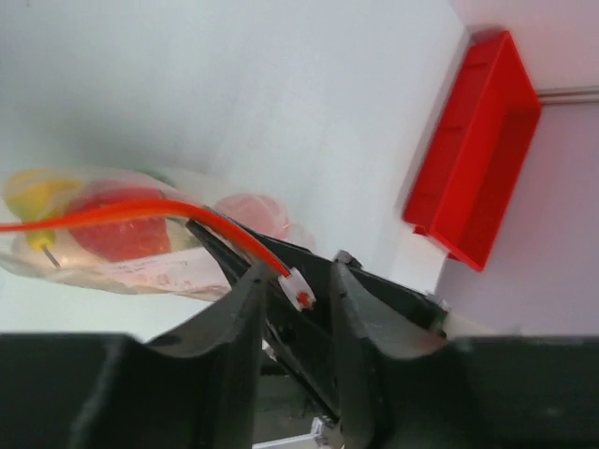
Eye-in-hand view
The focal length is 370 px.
Guess how far the white slider at <299, 291> is from the lens.
Answer: about 179 mm
Given point <379, 66> and point <218, 77>, return the one closer to the camera.
Answer: point <218, 77>
Pick the nearer of point <354, 250> and point <482, 282>.
Answer: point <354, 250>
Answer this for the image: point <115, 19> closer to the camera than point <552, 35>?
Answer: yes
Find the depth of point <474, 184>.
Answer: about 875 mm
